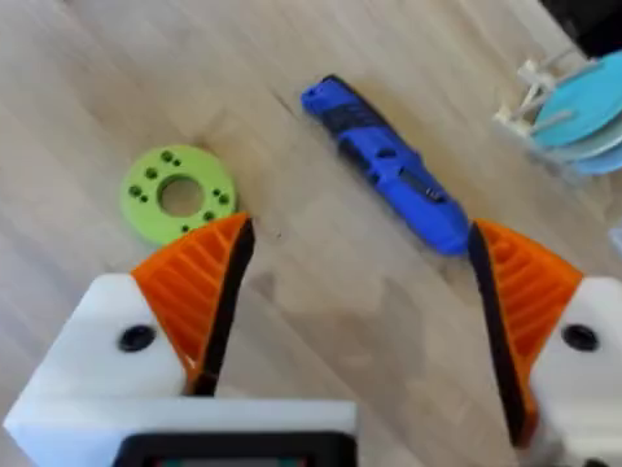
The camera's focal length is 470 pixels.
Operator: Along the viewing direction, how far away is point [548, 94]?
Robot: 48.4 centimetres
Operator: I'm wondering how far point [187, 419] is from point [337, 94].
Robot: 34.8 centimetres
Operator: For this image, determine the depth of point [337, 94].
Robot: 41.7 centimetres
Operator: Depth reading at point [442, 164]?
Robot: 46.7 centimetres
Operator: Ranking point [218, 86] and point [187, 419] by distance from the camera, which comes out farther?
Robot: point [218, 86]
Operator: Looking at this photo, what's the depth of point [103, 219]?
Robot: 40.4 centimetres
